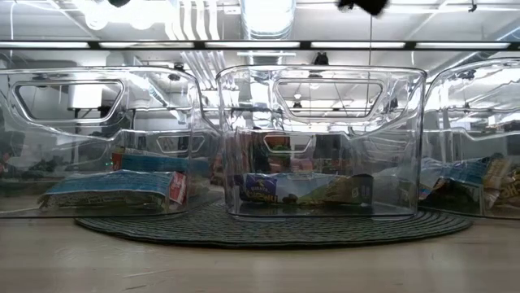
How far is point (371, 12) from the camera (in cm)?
38.7
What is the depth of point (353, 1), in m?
0.318
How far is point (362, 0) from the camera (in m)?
0.388
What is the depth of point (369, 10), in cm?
38.8
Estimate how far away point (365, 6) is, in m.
0.387
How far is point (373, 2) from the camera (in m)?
0.389
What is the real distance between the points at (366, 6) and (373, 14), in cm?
1.5
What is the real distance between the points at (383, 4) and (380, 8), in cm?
0.6
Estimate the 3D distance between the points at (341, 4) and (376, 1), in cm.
11.3
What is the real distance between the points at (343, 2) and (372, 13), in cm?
10.2
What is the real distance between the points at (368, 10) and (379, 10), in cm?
1.8
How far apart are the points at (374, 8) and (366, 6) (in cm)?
1.2
